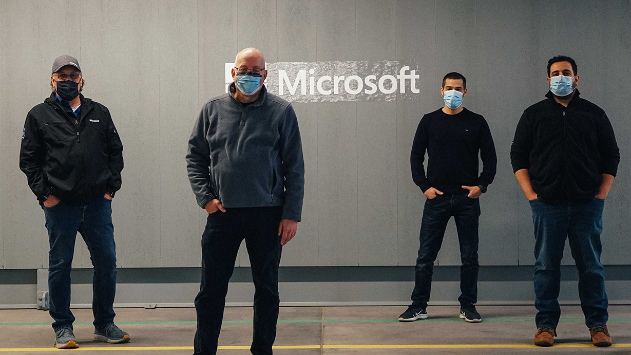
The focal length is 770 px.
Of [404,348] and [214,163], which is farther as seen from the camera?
[404,348]

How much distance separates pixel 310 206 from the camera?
6.98 meters

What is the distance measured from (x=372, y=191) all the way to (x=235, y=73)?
305 centimetres

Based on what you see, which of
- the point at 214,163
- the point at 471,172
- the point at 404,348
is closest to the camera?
the point at 214,163

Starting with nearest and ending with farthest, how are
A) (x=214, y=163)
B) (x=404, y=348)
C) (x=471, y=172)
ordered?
(x=214, y=163), (x=404, y=348), (x=471, y=172)

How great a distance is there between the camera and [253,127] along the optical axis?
415 centimetres

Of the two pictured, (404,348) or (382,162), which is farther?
(382,162)

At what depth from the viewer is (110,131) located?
539cm

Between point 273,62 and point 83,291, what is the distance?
2714mm

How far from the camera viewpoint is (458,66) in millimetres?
6971

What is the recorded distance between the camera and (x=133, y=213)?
7.02 metres

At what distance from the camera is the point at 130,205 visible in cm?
702

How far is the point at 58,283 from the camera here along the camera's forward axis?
5209 mm

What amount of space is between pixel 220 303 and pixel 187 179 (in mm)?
2995

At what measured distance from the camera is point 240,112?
4183mm

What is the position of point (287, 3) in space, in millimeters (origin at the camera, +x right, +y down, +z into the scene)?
(-255, -1564, 6979)

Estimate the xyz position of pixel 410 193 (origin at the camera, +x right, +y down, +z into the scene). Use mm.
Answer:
(858, 145, 6966)

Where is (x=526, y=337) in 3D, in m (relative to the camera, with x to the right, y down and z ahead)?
(1.49, 1.13, 5.43)

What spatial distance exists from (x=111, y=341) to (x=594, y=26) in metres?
4.91

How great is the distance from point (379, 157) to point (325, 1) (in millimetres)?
1480

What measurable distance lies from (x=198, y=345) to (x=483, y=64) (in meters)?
3.97

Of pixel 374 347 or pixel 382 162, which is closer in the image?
pixel 374 347

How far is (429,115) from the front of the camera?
6339mm
